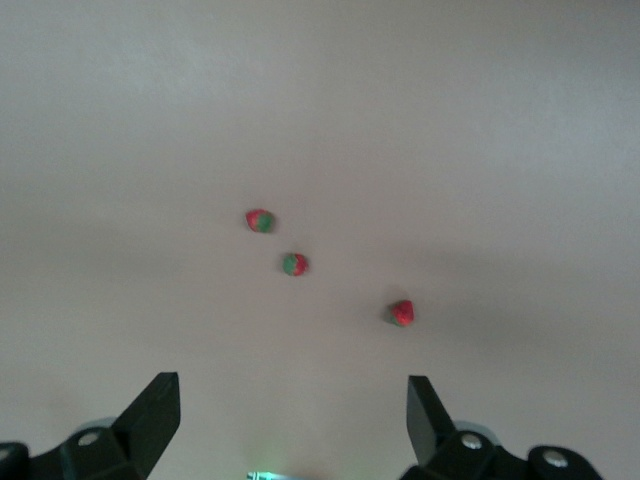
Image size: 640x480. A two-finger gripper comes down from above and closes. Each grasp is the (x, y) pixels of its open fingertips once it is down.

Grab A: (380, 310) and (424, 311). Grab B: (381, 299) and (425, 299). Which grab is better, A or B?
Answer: A

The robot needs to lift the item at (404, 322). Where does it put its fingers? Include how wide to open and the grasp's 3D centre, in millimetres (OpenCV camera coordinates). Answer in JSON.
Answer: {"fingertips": [[380, 317], [425, 307]], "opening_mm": 67, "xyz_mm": [118, 104, 569]}

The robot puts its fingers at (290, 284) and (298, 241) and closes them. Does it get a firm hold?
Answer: Yes

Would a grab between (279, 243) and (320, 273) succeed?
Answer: No

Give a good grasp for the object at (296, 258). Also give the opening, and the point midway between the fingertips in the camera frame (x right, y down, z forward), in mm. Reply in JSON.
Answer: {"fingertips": [[276, 259], [313, 268]], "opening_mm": 54, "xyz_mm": [-39, 32, 554]}

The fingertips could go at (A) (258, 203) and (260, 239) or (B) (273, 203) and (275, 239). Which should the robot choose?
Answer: A

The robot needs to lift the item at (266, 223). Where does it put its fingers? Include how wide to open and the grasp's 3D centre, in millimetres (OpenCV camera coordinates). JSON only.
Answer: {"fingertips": [[243, 209], [275, 234]], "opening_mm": 55, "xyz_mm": [-88, -28, 540]}

